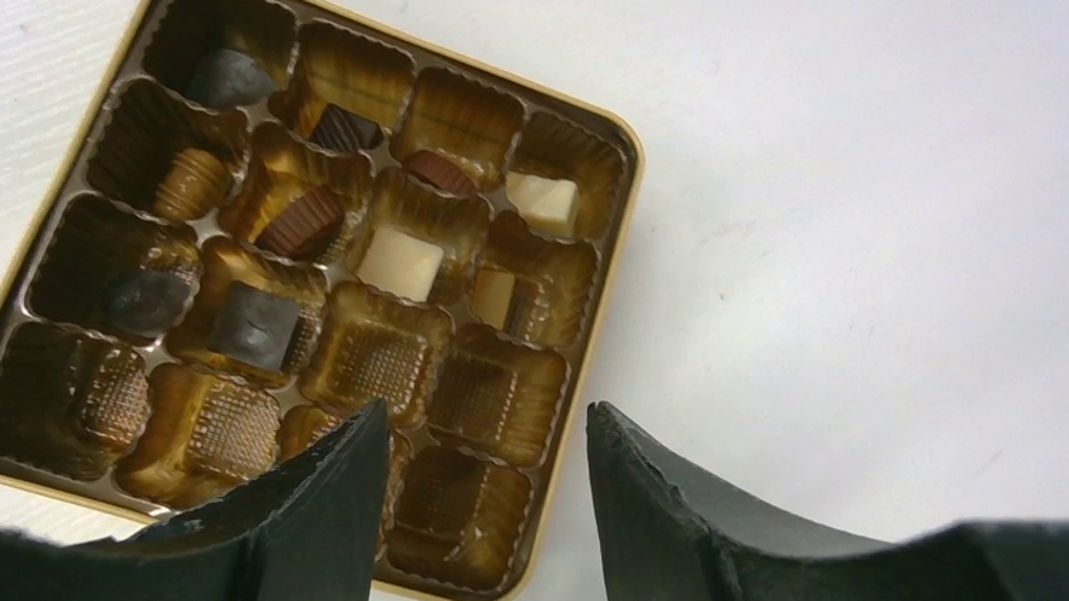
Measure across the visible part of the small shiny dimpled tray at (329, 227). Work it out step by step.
Actual span ≈ 17.8 cm
Opposite edges: (43, 210), (584, 361)
Apparent span = √((584 − 43)² + (361 − 210)²) = 562 px
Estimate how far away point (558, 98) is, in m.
0.22
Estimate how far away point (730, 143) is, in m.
0.30
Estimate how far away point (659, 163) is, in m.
0.29
